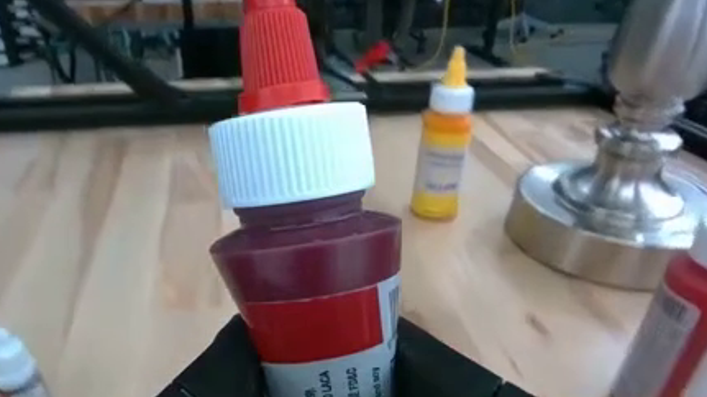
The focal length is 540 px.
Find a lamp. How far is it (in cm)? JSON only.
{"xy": [612, 222], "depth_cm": 32.9}
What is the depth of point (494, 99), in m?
0.623
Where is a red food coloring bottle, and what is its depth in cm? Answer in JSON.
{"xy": [304, 315], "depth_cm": 8.1}
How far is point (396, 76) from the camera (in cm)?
74.9
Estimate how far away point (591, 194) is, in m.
0.341
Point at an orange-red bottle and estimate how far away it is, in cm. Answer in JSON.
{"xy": [702, 315], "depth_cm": 20.1}
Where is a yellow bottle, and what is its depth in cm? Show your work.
Position in the image: (442, 138)
Opposite edges: (434, 218), (458, 46)
Span in the image = sqrt((458 - 434)**2 + (218 - 46)**2) = 174 px
Physical span ~ 11.9 cm
Distance from the camera = focal length * physical span / span in the image = 540 * 11.9 / 174 = 36.9 cm
